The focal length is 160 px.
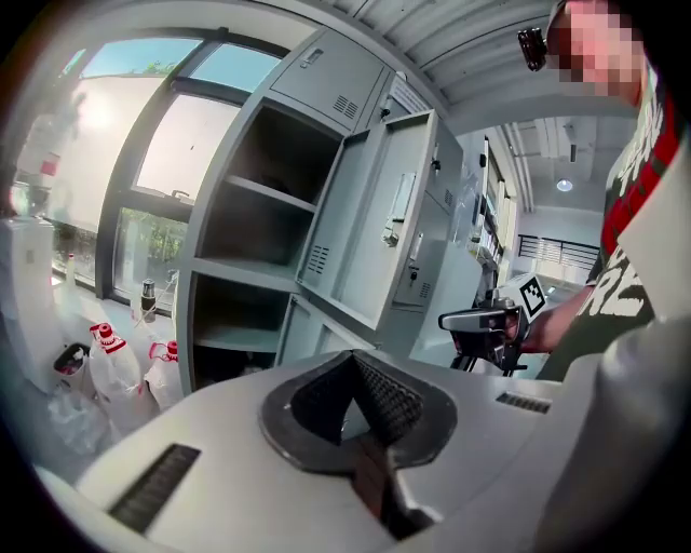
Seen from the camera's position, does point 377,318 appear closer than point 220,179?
Yes

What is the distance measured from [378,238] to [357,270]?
0.221 ft

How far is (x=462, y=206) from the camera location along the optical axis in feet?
2.95

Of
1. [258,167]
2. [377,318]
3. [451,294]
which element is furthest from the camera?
[451,294]

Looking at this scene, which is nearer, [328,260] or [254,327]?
[328,260]

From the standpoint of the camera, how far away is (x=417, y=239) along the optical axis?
58.0 cm

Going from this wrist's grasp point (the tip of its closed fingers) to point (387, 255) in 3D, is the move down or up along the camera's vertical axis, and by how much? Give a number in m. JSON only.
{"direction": "up", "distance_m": 0.081}

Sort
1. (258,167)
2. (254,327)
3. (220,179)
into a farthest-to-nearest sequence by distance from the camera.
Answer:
1. (254,327)
2. (258,167)
3. (220,179)

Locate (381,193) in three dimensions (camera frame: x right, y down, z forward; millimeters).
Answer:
(64, -149, 286)

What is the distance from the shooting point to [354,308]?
0.27 m

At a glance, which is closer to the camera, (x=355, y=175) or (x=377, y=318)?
(x=377, y=318)

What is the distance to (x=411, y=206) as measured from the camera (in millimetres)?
225

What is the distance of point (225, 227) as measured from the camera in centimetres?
45.0

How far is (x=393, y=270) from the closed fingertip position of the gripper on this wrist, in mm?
143

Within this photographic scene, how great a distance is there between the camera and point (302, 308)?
39.6 centimetres

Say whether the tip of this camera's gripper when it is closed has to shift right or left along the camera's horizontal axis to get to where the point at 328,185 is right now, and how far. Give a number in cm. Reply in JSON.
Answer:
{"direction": "left", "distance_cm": 5.6}

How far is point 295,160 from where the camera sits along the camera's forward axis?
49.1 centimetres

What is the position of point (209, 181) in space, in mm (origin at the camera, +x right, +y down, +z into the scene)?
(-294, -195, 260)

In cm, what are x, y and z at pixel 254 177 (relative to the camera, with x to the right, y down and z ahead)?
(-30.2, -30.8, 44.1)

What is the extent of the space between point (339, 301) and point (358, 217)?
0.545ft

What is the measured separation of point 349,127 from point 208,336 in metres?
0.73

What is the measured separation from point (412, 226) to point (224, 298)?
2.395 ft

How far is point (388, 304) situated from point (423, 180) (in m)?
0.20

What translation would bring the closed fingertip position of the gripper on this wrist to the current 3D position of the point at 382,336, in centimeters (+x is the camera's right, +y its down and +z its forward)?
(12.9, 19.5, 49.2)

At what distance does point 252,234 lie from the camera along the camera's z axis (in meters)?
0.52

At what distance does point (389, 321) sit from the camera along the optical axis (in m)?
0.60

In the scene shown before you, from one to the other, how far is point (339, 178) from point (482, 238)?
145.72 inches
